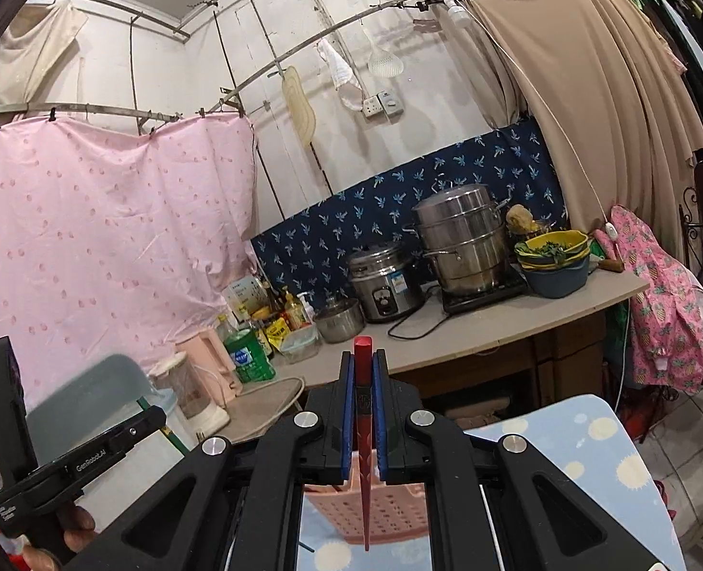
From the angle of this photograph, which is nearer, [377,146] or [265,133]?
[377,146]

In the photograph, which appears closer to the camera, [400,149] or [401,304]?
[401,304]

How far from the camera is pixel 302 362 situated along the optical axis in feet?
3.359

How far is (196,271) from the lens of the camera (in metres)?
1.099

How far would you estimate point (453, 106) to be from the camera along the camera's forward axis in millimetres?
1118

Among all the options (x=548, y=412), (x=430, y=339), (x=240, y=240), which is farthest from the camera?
(x=240, y=240)

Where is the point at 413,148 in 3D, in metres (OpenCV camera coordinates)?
(0.274, -0.617, 1.223)

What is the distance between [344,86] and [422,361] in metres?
1.023

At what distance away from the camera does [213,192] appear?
46.37 inches

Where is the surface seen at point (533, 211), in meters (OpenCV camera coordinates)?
(0.704, -0.291, 0.977)

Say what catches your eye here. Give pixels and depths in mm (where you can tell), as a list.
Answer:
- pink utensil basket (387, 508): 290 mm
- red chopstick (365, 465)
- spotted table (598, 441): 285 mm

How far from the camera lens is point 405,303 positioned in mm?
1049

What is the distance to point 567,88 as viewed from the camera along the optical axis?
0.704 m

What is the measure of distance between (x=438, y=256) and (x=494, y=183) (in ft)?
1.586

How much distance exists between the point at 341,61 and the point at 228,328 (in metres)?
1.209

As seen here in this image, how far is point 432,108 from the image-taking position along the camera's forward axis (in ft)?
3.754

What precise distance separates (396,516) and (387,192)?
3.738ft

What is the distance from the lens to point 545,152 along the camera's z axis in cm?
90.9
